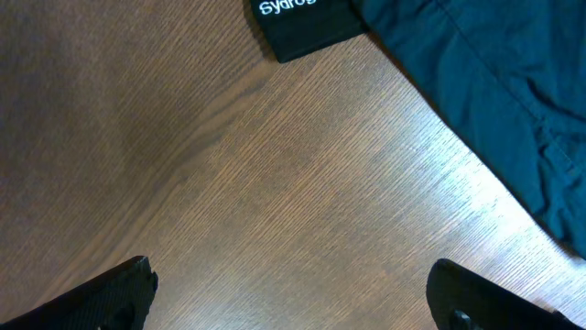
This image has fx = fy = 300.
The displacement from the fingertips to the dark navy garment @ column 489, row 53 in the end-effector frame is 14 centimetres to the right, 6 centimetres up and 16 centimetres forward.
